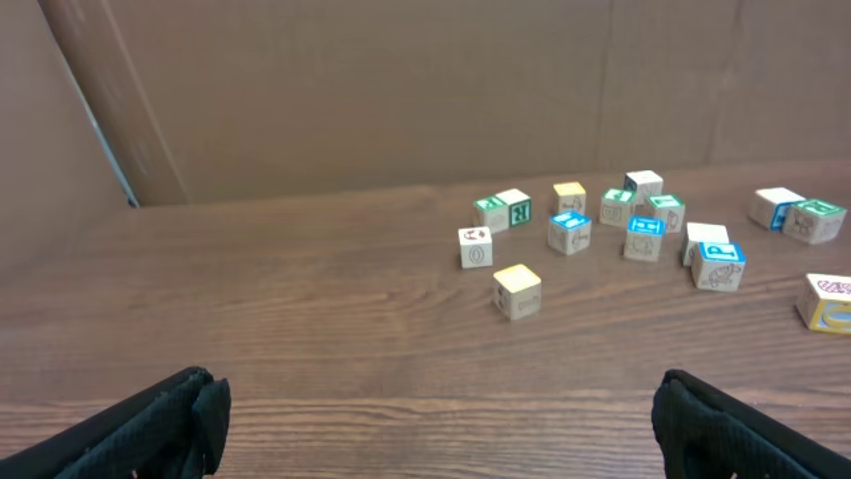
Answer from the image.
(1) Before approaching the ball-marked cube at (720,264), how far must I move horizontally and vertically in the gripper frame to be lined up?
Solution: 23.5 cm right, then 9.6 cm down
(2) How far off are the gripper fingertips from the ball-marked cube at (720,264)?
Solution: 34.3 cm
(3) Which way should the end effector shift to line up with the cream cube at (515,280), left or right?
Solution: right
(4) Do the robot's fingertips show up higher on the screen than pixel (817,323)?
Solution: no
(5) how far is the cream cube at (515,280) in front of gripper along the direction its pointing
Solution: 22.9 cm
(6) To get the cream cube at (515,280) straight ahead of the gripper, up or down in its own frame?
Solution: down
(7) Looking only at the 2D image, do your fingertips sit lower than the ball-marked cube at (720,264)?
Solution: yes
